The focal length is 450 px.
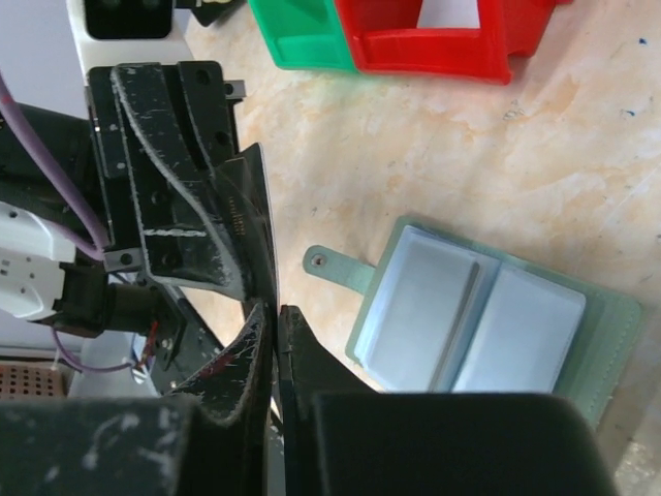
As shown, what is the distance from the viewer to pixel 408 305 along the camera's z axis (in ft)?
0.898

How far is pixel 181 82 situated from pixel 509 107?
0.595ft

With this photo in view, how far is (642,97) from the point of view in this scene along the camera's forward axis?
214mm

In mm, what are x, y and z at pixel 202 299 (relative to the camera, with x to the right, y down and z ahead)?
(-148, 59, 506)

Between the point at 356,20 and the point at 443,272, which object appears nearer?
the point at 443,272

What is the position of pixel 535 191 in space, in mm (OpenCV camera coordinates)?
(107, -29, 243)

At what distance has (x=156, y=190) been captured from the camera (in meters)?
0.200

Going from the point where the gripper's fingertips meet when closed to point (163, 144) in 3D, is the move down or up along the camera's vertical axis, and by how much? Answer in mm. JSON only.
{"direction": "up", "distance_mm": 66}

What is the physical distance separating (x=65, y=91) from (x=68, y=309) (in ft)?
1.371

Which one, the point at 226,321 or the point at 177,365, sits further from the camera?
the point at 177,365

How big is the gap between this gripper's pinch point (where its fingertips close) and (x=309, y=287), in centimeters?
21.9

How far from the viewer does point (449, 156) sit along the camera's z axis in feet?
0.943

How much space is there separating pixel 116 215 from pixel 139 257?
23 mm

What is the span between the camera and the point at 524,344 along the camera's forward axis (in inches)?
8.09

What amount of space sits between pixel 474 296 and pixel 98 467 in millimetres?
234

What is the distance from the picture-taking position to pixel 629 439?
19.4cm

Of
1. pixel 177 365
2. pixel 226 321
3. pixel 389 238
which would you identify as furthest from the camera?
pixel 177 365

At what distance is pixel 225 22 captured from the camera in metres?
0.608

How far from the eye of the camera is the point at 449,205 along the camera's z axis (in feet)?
0.921

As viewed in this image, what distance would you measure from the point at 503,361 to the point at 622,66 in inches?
5.93

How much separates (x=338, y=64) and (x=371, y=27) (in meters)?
0.041

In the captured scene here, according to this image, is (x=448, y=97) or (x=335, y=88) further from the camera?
(x=335, y=88)

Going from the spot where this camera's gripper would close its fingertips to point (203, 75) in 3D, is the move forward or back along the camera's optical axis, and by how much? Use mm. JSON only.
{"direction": "forward", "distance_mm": 61}

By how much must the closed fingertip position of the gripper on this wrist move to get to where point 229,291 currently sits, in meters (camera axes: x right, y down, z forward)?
(-0.022, -0.005, 0.020)

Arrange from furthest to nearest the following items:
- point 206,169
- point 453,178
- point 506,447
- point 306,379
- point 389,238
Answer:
1. point 389,238
2. point 453,178
3. point 206,169
4. point 306,379
5. point 506,447

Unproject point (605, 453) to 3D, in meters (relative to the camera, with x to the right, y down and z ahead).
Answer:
(0.117, 0.087, 0.198)

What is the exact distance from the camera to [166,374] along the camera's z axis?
1.721 feet
